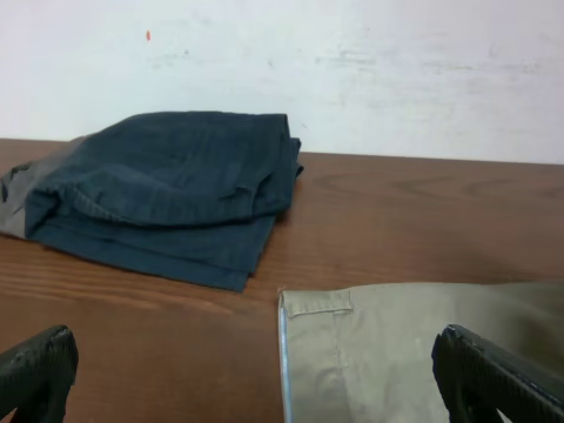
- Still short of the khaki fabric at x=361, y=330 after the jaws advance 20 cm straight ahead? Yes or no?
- No
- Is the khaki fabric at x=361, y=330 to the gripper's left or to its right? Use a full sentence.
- To bring the tool in line with the khaki fabric at x=361, y=330, nudge it right.
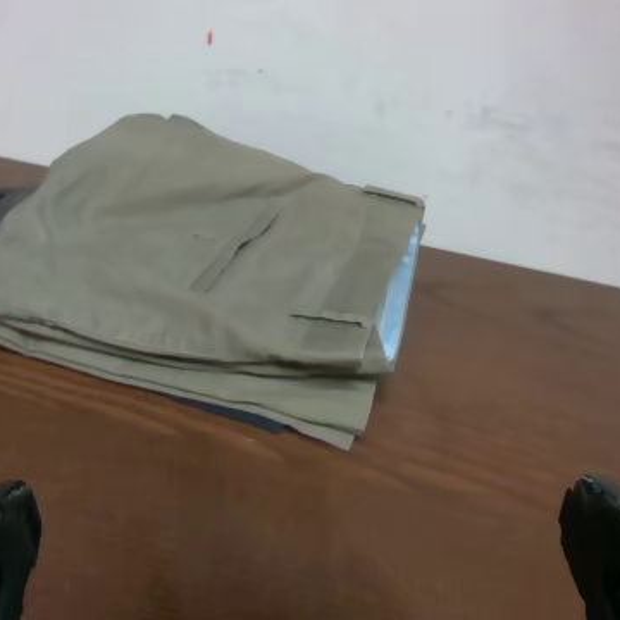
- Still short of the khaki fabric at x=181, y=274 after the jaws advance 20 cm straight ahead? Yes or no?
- Yes
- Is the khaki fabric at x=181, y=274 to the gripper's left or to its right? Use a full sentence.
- To bring the tool in line with the khaki fabric at x=181, y=274, nudge it left.
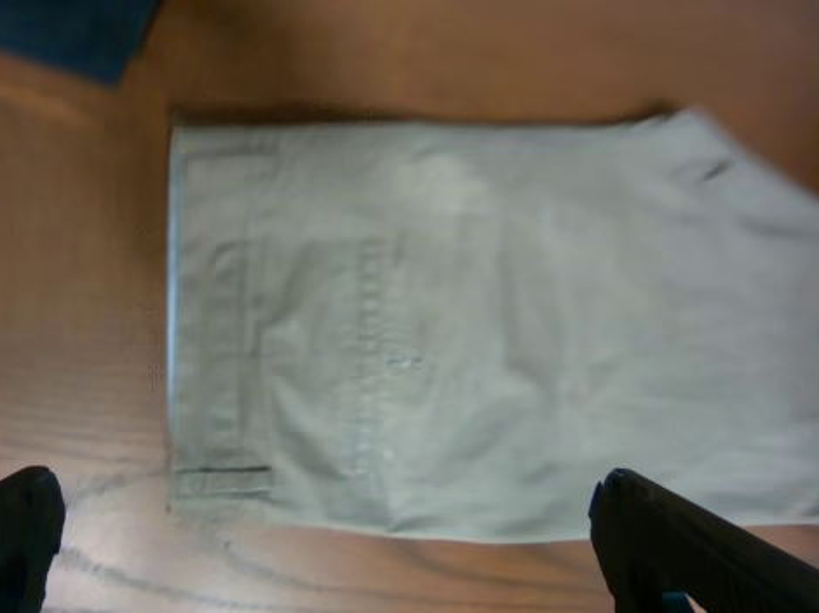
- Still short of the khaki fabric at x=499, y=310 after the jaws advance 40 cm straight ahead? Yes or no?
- No
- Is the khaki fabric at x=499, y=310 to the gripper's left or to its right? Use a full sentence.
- To bring the tool in line with the khaki fabric at x=499, y=310, nudge it right.
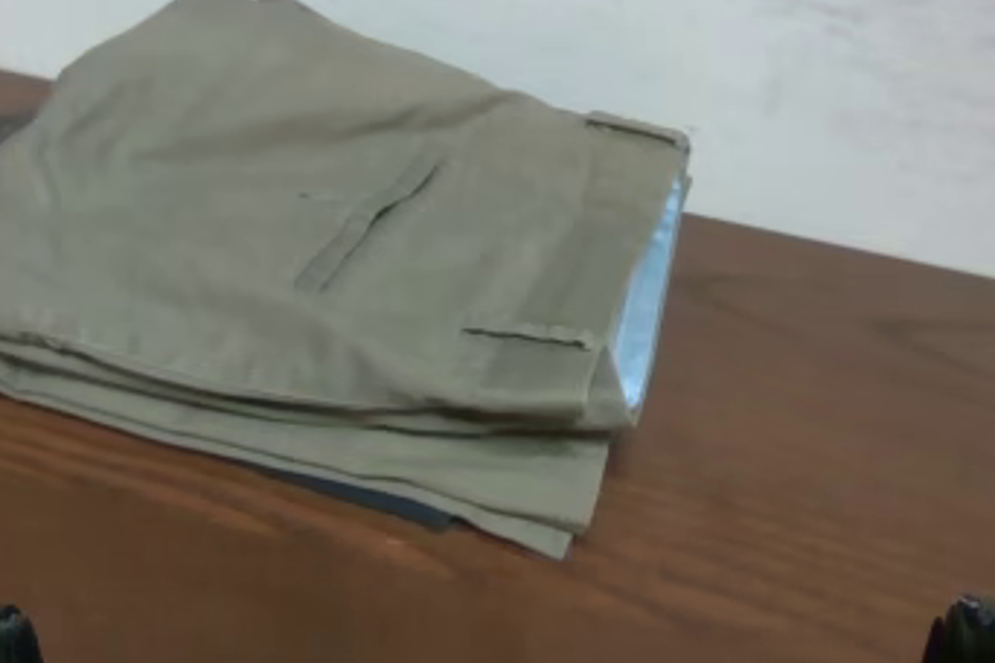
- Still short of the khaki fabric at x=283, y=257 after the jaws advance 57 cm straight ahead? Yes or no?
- No
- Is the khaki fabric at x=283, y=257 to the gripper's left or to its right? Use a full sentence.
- To bring the tool in line with the khaki fabric at x=283, y=257, nudge it left.
